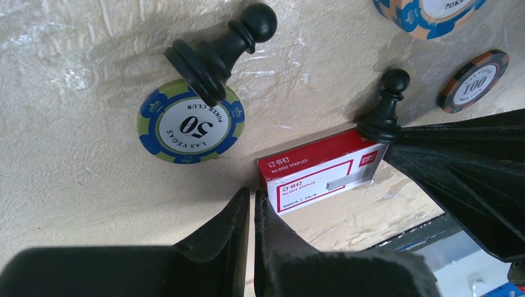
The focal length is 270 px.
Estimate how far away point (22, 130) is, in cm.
8.1
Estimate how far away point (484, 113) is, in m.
0.19
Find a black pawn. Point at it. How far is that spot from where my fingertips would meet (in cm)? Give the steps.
Where the fingertips would meet: at (252, 194), depth ≈ 14.8 cm
Black pawn: at (377, 127), depth ≈ 12.6 cm
Ahead = object depth - fingertip depth = 12.6 - 14.8 = -2.2 cm
Right of the fingertips ≈ 6.1 cm
Down from the fingertips ≈ -3.5 cm
Straight-line distance = √(ahead² + right² + down²) = √((-2.2)² + 6.1² + (-3.5)²) = 7.4 cm
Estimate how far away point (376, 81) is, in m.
0.12
